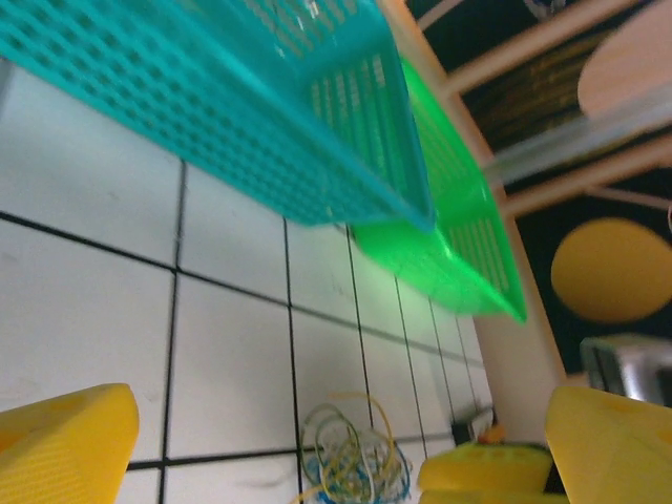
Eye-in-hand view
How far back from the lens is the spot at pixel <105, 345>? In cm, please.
Roughly 19 centimeters.
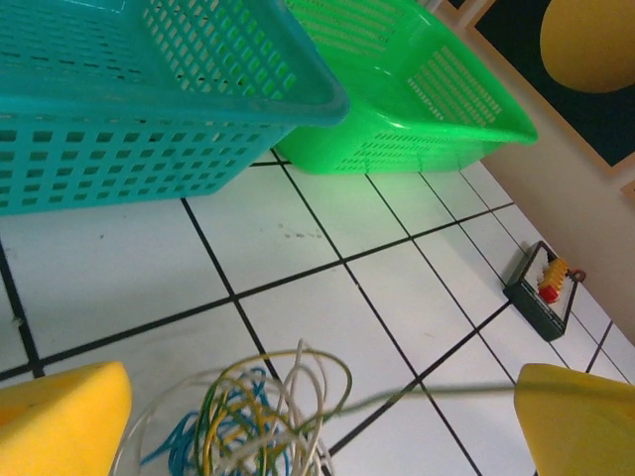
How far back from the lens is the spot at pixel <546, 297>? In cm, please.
Roughly 41 centimeters.
